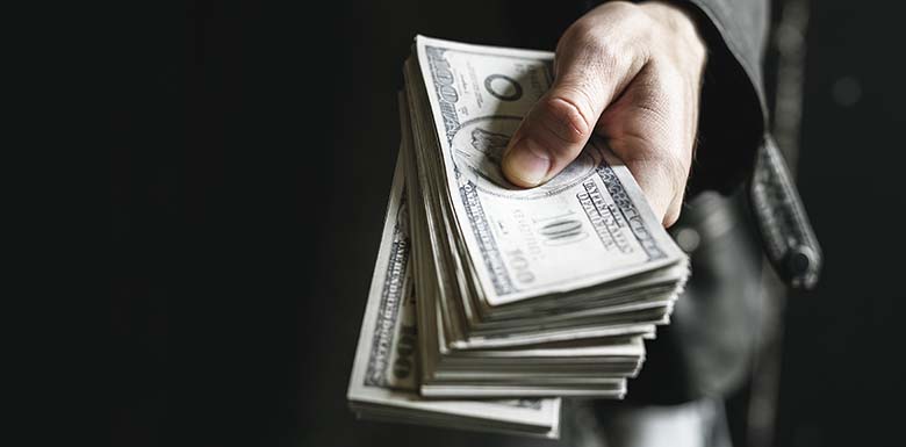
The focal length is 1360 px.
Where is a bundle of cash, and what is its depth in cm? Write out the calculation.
Position in the image: (502, 259)
Edge pixels: (484, 47), (519, 430)
Span in pixels = √((519 − 484)² + (430 − 47)²) = 385 px
Physical span ≈ 13.0 cm
Distance from the camera = focal length × physical span ÷ span in pixels = 1360 × 13.0 ÷ 385 = 45.9 cm
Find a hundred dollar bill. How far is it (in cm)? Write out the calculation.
Position in the image: (401, 353)
Edge pixels: (394, 174), (468, 427)
Span in pixels = √((468 − 394)² + (427 − 174)²) = 264 px
Physical span ≈ 8.7 cm
Distance from the camera = focal length × physical span ÷ span in pixels = 1360 × 8.7 ÷ 264 = 44.8 cm
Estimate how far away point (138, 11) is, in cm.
66.4
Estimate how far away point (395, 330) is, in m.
0.46
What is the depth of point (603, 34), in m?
0.53
